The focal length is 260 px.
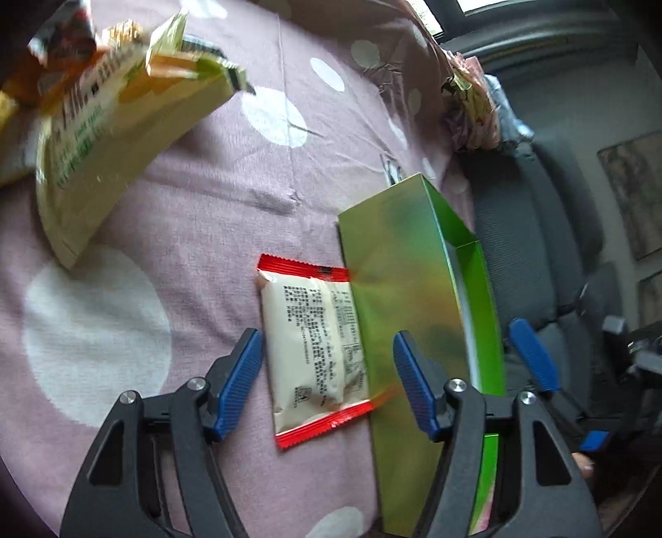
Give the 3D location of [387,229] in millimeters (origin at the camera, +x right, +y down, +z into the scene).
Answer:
(35, -26, 156)

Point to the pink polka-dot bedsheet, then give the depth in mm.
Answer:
(124, 231), 78 mm

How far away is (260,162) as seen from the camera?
0.15 m

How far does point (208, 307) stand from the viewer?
10.1cm

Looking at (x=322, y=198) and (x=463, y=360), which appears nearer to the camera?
(x=463, y=360)

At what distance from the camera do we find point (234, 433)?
0.09m

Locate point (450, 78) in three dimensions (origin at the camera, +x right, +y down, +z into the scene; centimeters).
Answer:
(32.4, -52.5, 49.1)

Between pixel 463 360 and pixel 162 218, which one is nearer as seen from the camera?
pixel 162 218

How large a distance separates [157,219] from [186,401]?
0.253 feet

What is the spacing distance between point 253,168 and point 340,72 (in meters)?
0.30

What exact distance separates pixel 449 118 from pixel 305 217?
692mm

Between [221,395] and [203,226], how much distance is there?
0.08 m

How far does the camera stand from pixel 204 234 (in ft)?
0.36

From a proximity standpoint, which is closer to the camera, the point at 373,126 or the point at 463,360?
the point at 463,360

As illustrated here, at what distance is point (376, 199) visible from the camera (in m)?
0.16

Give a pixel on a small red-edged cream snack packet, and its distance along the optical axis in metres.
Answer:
(314, 339), 0.125 metres

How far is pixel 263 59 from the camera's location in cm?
17.9

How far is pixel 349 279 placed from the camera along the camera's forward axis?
17.1 centimetres

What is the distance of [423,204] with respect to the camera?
0.14 m
